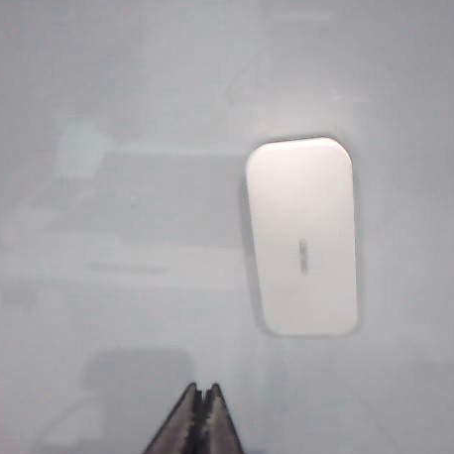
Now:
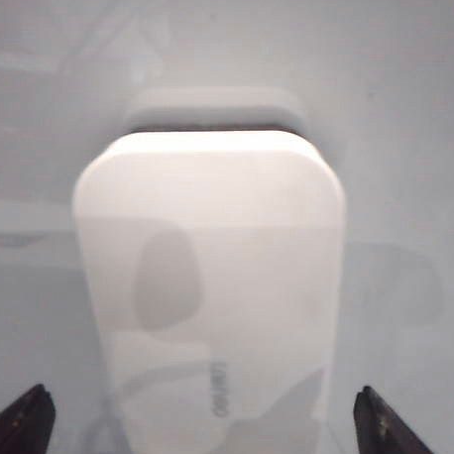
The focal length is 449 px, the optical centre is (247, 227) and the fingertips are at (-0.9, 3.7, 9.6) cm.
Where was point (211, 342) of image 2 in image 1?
[299, 229]
